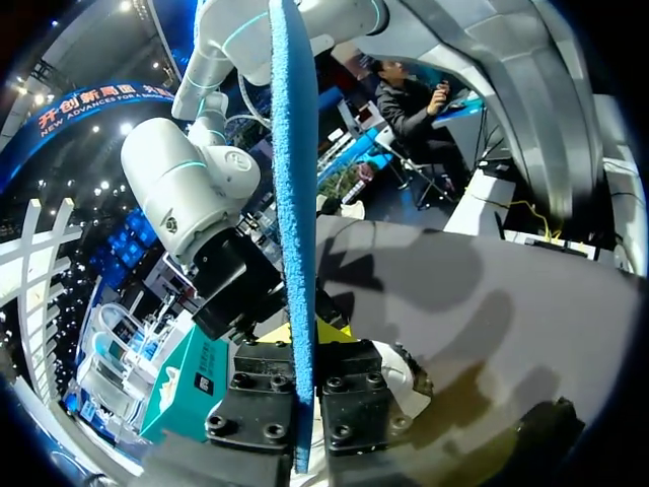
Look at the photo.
the surface at (235, 301) camera depth: 154 millimetres
range the surface at (430, 152) to the surface at (423, 184): 807 millimetres
less depth (the surface at (202, 161) vs the surface at (403, 176)): The surface at (202, 161)
